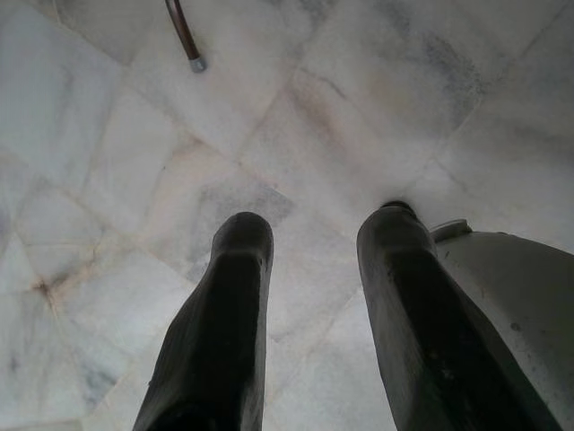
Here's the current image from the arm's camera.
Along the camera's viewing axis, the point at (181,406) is 2.4 in out.
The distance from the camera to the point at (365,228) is 3.7 in.
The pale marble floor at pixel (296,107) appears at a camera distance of 23.2 in.
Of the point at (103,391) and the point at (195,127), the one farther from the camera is the point at (103,391).
